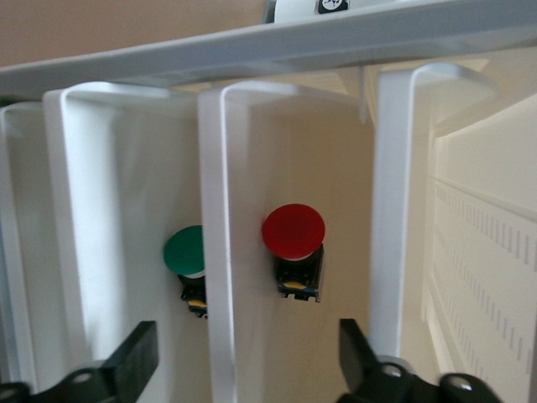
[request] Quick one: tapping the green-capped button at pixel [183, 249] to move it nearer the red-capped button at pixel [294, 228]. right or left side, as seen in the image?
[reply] left
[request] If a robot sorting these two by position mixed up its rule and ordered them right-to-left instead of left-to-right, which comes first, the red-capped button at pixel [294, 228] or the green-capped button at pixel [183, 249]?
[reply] the red-capped button
